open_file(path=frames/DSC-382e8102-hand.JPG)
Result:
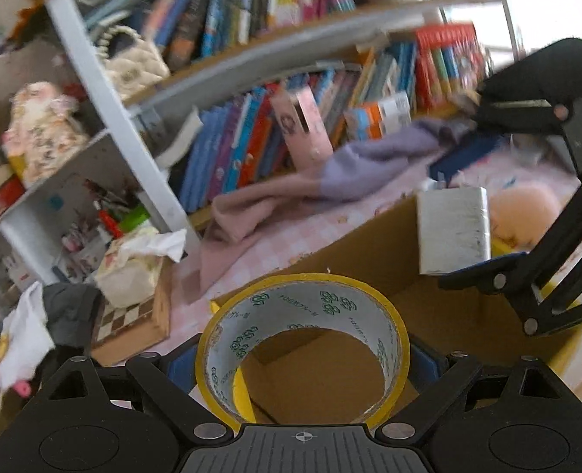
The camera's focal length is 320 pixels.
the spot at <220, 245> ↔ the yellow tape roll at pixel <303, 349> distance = 25 centimeters
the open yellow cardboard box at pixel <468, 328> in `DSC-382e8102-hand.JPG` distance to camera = 28 centimeters
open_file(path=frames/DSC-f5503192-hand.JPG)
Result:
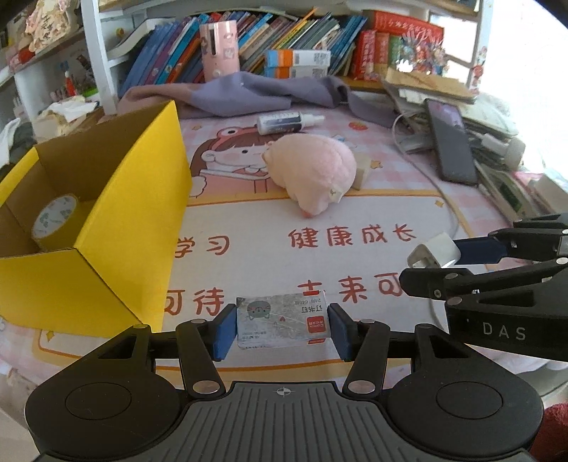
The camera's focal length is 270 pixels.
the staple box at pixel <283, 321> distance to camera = 14 centimeters
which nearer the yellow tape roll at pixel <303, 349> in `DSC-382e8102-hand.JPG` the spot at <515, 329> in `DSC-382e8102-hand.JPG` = The spot at <515, 329> in `DSC-382e8102-hand.JPG`
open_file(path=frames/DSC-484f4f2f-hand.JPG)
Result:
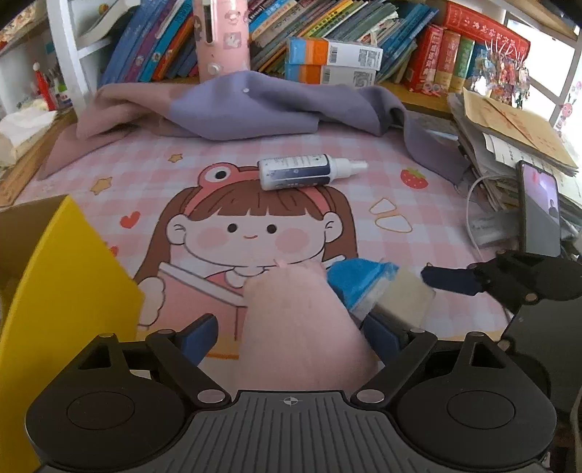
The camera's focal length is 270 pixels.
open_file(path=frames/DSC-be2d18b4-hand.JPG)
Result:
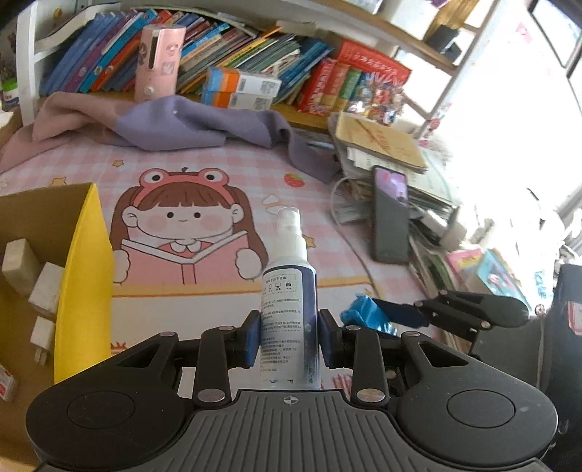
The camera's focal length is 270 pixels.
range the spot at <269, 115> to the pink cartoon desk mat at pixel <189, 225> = 29 centimeters
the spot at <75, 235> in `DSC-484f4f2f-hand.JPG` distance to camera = 11 centimeters
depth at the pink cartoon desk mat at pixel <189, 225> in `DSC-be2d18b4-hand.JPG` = 33 centimeters
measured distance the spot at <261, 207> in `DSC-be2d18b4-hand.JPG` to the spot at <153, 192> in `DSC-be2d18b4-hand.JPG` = 16 centimeters
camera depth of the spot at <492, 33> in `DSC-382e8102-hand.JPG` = 63 centimeters
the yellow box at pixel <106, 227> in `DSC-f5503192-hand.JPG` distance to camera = 13 centimeters
